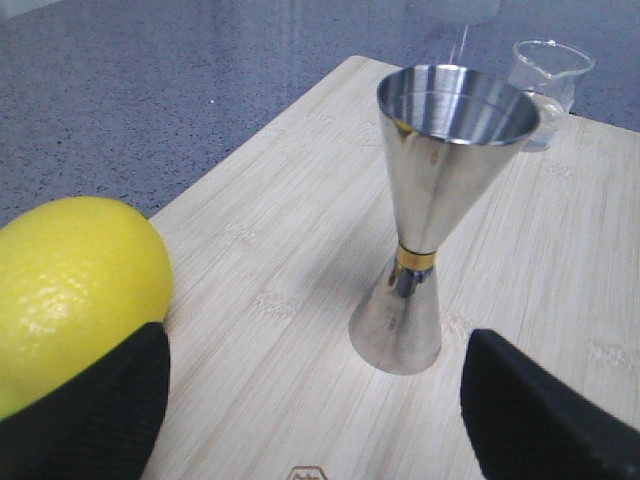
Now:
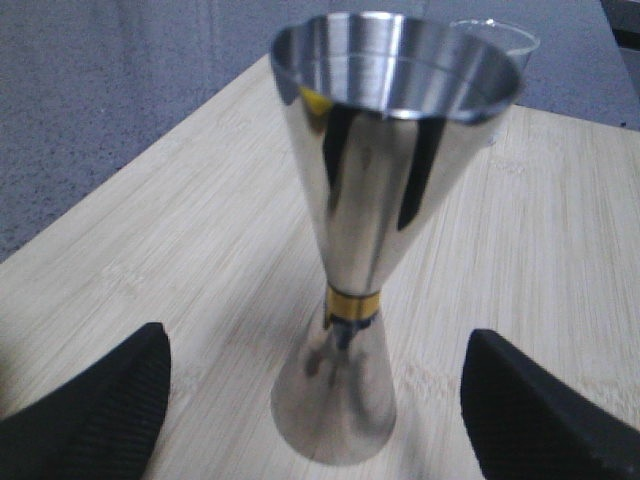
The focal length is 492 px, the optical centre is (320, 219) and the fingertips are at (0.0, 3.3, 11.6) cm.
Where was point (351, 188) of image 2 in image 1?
[422, 183]
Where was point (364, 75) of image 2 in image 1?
[436, 105]
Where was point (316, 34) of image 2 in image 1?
[406, 78]
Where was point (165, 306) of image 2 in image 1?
[271, 256]
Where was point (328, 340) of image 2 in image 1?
[395, 284]
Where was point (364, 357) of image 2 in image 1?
[420, 299]
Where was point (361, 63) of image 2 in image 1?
[434, 97]
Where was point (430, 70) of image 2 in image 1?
[482, 105]
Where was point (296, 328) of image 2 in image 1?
[368, 280]
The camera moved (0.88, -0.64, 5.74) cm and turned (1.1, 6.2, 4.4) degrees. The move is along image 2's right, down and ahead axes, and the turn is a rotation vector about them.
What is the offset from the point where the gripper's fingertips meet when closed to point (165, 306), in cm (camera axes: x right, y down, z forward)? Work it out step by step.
Same point in image 1: (271, 256)
Lens distortion: small
With the camera's turn undone = (271, 256) rotated by (-1.1, -6.2, -4.4) degrees = (220, 272)
Shift in x = 220 - 165 = 55 px
Pixels from centre = 220 - 320 = -100 px
Depth = (focal length * move right - pixels from centre * move ahead) / shift = (492 * 0.88 - (-100) * 5.74) / 55 = (432.96 - (-574)) / 55 = 1006.96 / 55 = 18.3 cm
Right of the camera = (x - centre x) * depth / focal length = (165 - 320) * 18.3 / 492 = -5.8 cm
Down from the camera = (y - centre y) * depth / focal length = (306 - 219) * 18.3 / 492 = 3.2 cm
Offset = (right, down, depth) - fingertips = (-5.8, 3.2, 18.3) - (0.0, 3.3, 11.6) = (-5.8, -0.1, 6.7) cm
Between the fingers? no
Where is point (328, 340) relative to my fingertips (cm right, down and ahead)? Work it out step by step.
Same point in image 1: (395, 284)
Lens distortion: small
With the camera's turn undone = (395, 284) rotated by (-1.1, -6.2, -4.4) degrees = (346, 289)
Shift in y = 289 - 340 = -51 px
Pixels from centre = 289 - 219 = 70 px
Depth = (focal length * move down - pixels from centre * move ahead) / shift = (492 * (-0.64) - 70 * 5.74) / (-51) = (-314.88 - 401.8) / (-51) = -716.68 / (-51) = 14.1 cm
Right of the camera = (x - centre x) * depth / focal length = (328 - 320) * 14.1 / 492 = 0.2 cm
Down from the camera = (y - centre y) * depth / focal length = (340 - 219) * 14.1 / 492 = 3.5 cm
Offset = (right, down, depth) - fingertips = (0.2, 3.5, 14.1) - (0.0, 3.3, 11.6) = (0.2, 0.2, 2.5) cm
Between the fingers? no
